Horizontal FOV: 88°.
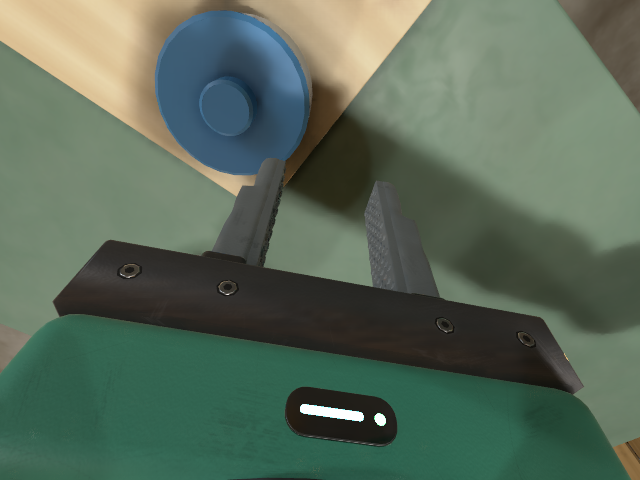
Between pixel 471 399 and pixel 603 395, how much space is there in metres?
0.578

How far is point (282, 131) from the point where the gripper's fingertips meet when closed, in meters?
0.076

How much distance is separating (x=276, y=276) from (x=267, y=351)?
20 mm

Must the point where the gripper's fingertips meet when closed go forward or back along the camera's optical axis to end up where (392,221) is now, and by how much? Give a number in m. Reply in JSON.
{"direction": "back", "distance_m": 0.031}

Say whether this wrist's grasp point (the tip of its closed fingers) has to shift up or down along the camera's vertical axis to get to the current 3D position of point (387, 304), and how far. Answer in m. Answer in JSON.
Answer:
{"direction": "down", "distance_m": 0.041}

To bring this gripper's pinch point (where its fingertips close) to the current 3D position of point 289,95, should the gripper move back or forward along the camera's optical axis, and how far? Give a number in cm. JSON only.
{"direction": "forward", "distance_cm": 4.2}

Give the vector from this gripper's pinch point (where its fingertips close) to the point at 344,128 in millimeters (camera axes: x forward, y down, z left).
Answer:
(108, -66, -17)

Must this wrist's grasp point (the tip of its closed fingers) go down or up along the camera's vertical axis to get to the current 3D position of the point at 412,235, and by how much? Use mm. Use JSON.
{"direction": "down", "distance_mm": 24}

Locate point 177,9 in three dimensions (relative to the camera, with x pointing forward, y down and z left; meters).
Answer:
(0.221, -0.155, 0.096)

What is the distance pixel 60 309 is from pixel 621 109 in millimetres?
365

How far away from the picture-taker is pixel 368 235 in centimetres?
15.1

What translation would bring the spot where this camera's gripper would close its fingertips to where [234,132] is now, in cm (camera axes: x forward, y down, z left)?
(3.9, -4.0, 5.6)

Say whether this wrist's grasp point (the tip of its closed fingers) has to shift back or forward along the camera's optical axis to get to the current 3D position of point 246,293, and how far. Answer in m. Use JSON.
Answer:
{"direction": "back", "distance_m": 0.091}

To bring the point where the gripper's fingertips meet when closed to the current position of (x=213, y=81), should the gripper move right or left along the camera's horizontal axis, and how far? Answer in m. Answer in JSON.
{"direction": "left", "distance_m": 0.064}

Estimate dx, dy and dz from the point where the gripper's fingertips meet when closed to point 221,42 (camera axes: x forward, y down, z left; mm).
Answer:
(27, -88, 60)

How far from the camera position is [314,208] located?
0.311 metres

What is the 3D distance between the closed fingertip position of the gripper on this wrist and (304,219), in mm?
157

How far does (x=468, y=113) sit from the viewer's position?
0.861ft

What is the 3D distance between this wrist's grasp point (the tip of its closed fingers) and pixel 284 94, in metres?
0.081

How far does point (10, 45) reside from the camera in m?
0.235
